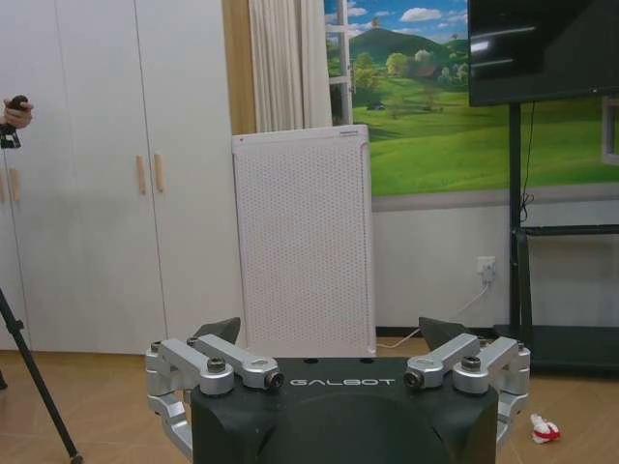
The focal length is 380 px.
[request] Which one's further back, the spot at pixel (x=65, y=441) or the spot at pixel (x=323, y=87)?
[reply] the spot at pixel (x=323, y=87)
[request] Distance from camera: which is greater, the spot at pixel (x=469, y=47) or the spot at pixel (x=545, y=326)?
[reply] the spot at pixel (x=545, y=326)
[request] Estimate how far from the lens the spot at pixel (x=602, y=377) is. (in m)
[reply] 1.56 m
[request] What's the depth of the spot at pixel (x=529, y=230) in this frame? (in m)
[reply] 1.71 m
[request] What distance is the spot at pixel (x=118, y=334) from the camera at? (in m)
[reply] 1.84 m
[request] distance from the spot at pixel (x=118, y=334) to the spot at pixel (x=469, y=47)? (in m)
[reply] 2.09 m
